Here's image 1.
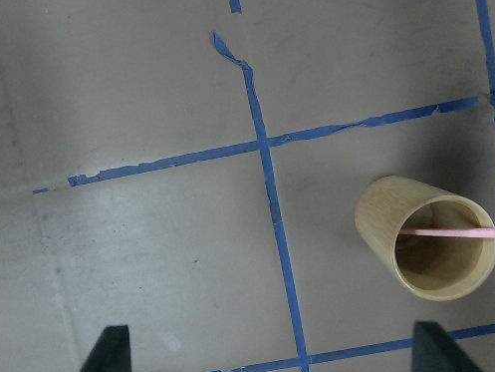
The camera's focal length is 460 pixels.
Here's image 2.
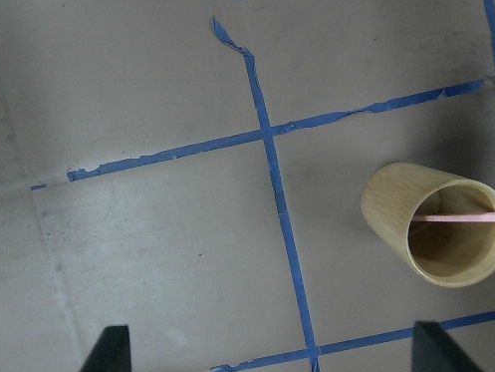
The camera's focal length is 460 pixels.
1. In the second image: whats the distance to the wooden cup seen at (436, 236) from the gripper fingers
I'd put it at 32.7 centimeters.
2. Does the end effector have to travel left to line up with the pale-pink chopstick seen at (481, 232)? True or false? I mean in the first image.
false
